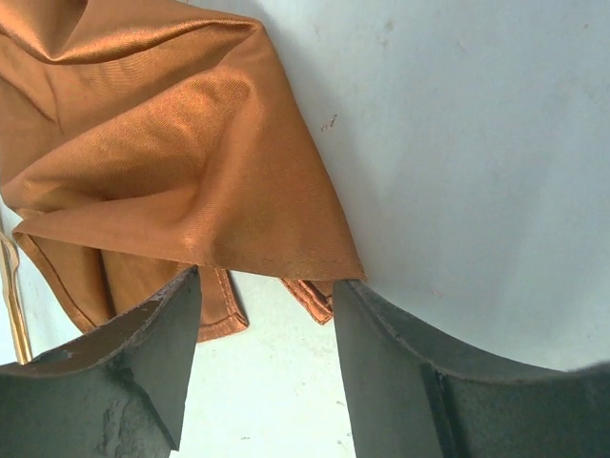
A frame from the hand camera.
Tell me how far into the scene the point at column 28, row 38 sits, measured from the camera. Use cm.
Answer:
Looks like 21.6 centimetres.
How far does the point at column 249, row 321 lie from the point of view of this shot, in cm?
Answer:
About 18.7 centimetres from the camera.
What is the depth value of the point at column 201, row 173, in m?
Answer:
Its depth is about 0.176 metres.
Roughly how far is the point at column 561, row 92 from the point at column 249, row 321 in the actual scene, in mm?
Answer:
approx 142 millimetres
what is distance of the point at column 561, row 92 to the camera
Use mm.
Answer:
Maybe 104 millimetres.
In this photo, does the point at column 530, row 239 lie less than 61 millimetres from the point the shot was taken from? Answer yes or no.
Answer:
no
